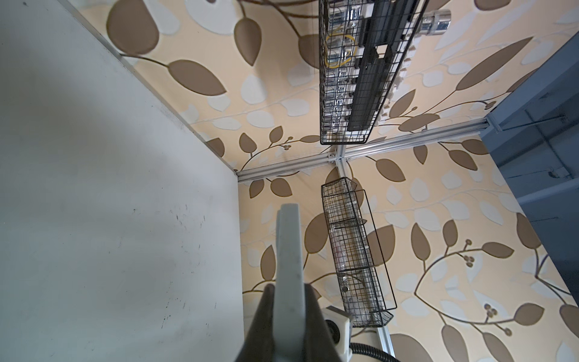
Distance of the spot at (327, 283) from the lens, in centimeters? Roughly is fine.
roughly 67 centimeters
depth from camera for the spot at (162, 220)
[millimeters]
roughly 362 millimeters
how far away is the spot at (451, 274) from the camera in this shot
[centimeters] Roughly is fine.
roughly 62 centimeters
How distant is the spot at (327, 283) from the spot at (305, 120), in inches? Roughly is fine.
roughly 20 inches
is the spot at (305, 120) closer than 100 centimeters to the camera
yes
